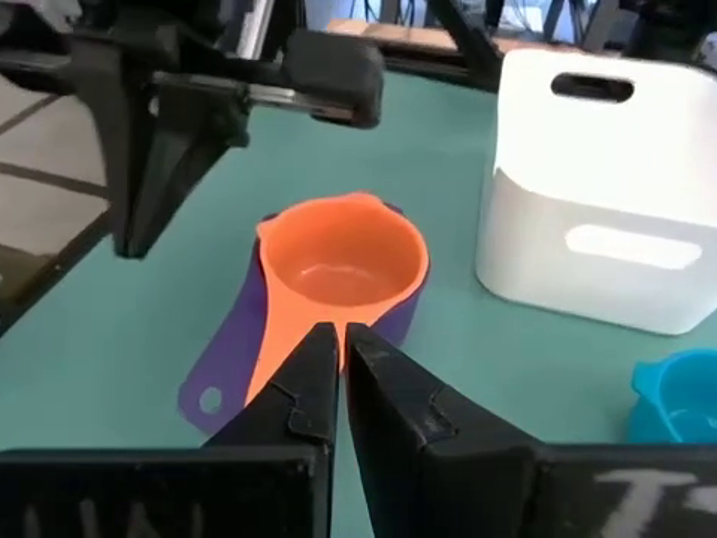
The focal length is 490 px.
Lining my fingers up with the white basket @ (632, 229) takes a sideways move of 14.3 cm right.
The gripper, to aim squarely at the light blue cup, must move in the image down.
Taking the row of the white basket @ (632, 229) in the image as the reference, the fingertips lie below it.
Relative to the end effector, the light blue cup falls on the right.
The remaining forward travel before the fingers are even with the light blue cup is 9.1 cm.
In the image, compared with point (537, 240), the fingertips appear lower.
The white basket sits 22.6 cm from the camera.
